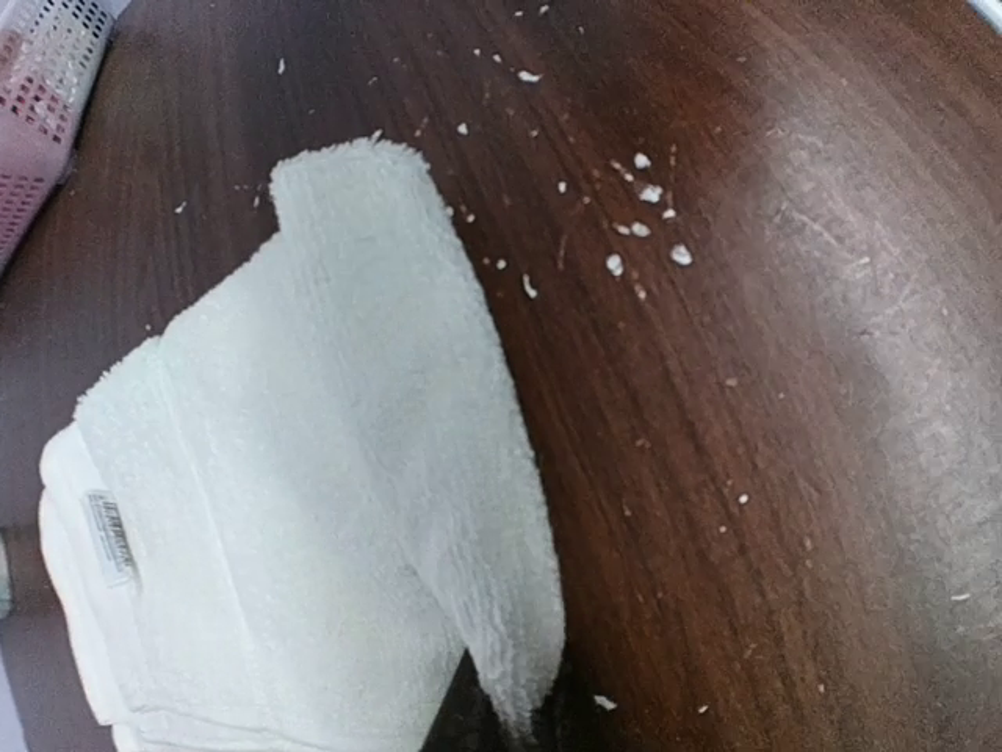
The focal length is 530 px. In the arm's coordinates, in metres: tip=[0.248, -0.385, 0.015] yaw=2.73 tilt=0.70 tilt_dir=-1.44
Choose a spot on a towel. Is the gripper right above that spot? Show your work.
Towel: pixel (313, 469)
Going straight down, the gripper lands at: (531, 656)
Gap right in the picture: about -0.043 m
Gap up in the picture: about 0.038 m
Picture right, in the arm's axes = (cos(yaw), sin(yaw)) = (cos(2.73), sin(2.73)) = (-0.916, 0.400)
Picture up, in the arm's axes = (-sin(yaw), cos(yaw)) = (-0.400, -0.916)
Move = gap right * picture right + gap up * picture up = -0.043 * (-0.916, 0.400) + 0.038 * (-0.400, -0.916) = (0.024, -0.052) m
New position = tip + move = (0.248, -0.385) + (0.024, -0.052) = (0.272, -0.437) m
Length of the move = sqrt(0.024^2 + (-0.052)^2) = 0.057 m
Lined up (within 0.02 m)? 0.057 >= 0.02, so no
